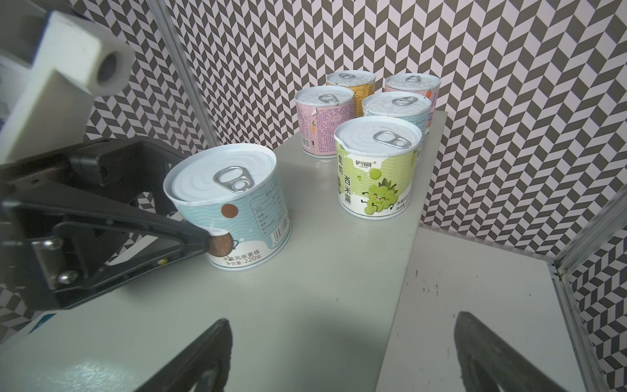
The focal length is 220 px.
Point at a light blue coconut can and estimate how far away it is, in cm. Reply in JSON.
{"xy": [223, 188], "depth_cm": 14.8}
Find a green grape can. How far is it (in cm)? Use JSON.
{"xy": [377, 142], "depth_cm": 18.0}
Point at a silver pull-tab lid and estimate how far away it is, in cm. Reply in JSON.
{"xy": [242, 183], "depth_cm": 15.4}
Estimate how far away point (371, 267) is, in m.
0.167
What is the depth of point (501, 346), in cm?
6.8
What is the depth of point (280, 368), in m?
0.122
